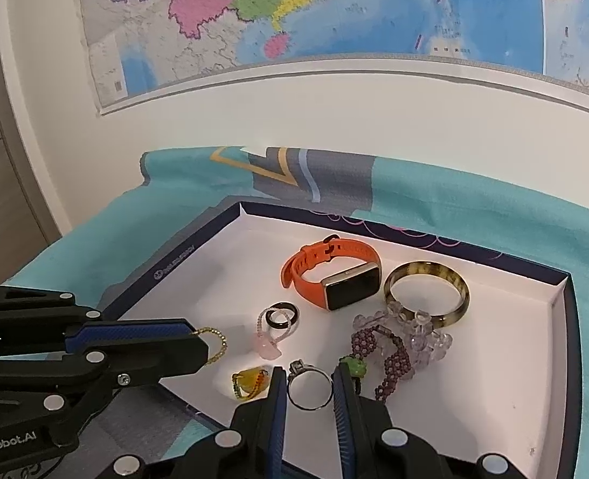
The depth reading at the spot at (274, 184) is 42.2 centimetres.
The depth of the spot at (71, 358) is 8.9 centimetres.
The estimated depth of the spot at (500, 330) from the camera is 18.0 centimetres.
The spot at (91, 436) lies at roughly 15.6 centimetres from the camera.
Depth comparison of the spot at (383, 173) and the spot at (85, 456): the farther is the spot at (383, 173).
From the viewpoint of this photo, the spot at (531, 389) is 14.1 centimetres away.
